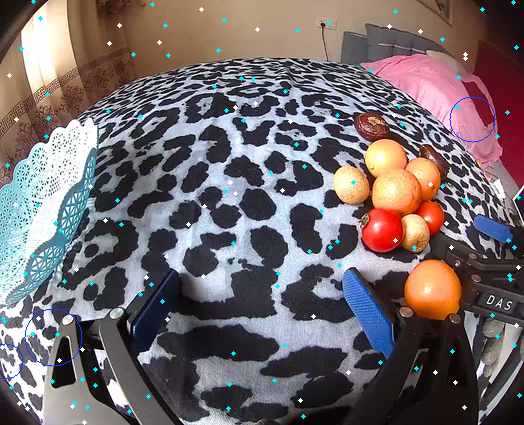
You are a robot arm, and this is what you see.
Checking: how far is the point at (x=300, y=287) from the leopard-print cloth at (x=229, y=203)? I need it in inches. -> About 2.9 inches
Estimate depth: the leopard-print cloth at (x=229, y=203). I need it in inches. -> About 5.5 inches
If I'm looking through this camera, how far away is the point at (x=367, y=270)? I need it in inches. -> About 4.4 inches
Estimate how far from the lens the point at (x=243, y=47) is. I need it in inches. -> About 44.6 inches
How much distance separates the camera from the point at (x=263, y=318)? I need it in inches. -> About 3.8 inches
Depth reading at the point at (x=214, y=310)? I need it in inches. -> About 3.9 inches
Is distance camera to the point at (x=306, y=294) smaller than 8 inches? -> Yep
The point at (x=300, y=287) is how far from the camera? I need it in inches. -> About 4.2 inches
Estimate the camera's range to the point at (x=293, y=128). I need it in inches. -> About 7.7 inches
